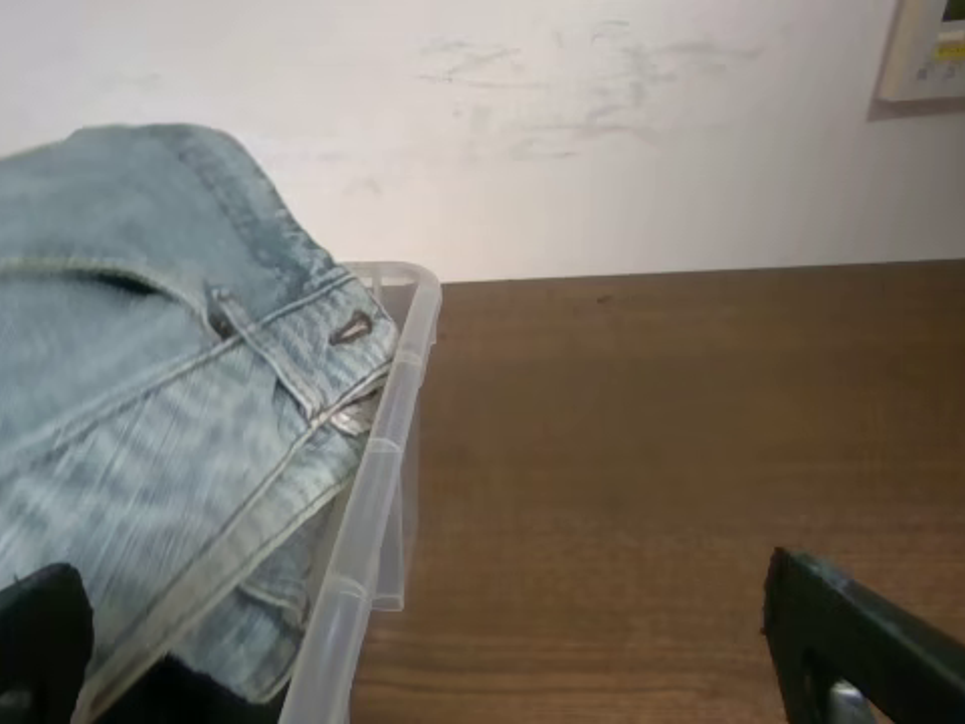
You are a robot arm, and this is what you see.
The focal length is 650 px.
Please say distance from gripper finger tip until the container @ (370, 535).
6.8 centimetres

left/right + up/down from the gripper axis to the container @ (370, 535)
left: 0.7 centimetres and down: 3.6 centimetres

